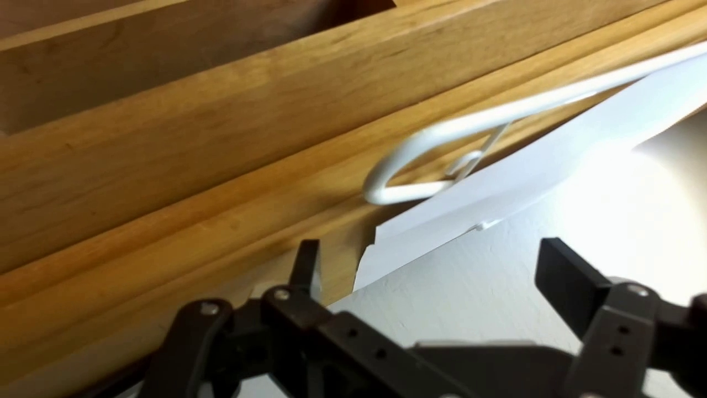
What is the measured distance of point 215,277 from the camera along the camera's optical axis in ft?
0.509

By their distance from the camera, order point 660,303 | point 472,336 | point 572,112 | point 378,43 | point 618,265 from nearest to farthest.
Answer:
1. point 660,303
2. point 378,43
3. point 572,112
4. point 472,336
5. point 618,265

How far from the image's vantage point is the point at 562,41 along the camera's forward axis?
8.82 inches

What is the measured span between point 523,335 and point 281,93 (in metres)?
0.346

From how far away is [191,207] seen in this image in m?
0.166

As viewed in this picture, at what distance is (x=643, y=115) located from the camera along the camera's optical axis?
0.923 feet

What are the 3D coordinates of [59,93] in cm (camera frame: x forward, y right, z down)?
(25.2, -18.4, -6.7)

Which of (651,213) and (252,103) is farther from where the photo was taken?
(651,213)

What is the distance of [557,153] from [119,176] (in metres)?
0.216

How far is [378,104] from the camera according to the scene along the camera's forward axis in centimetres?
18.9

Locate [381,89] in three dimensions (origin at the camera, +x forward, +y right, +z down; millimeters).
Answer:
(183, 12, -50)

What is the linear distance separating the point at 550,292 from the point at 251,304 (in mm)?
108

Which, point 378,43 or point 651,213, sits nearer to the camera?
point 378,43

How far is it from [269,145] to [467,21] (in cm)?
10.3

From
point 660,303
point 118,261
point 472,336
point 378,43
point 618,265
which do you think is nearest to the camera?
point 660,303

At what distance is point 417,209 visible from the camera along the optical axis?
17.4cm

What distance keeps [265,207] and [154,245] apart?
1.60 inches

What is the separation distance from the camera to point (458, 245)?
0.429 meters

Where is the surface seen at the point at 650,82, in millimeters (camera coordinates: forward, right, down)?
(208, 151, -61)

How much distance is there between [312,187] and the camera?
0.517 ft

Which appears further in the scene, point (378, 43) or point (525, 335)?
point (525, 335)

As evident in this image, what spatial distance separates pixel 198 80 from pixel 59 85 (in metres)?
0.160

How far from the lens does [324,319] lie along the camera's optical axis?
0.097 metres
